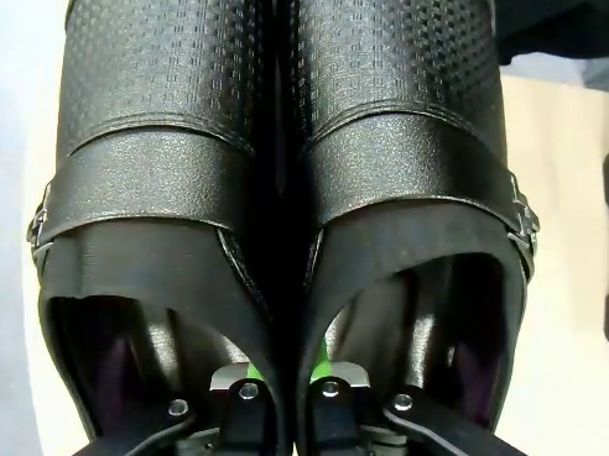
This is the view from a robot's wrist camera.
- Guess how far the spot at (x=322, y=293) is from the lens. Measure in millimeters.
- About 105 mm
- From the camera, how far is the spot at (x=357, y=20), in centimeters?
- About 11.9 cm
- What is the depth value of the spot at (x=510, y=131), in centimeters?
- About 32.8 cm
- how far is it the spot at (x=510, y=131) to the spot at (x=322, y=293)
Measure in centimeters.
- About 29.0 cm
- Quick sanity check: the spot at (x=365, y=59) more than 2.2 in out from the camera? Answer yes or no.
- Yes
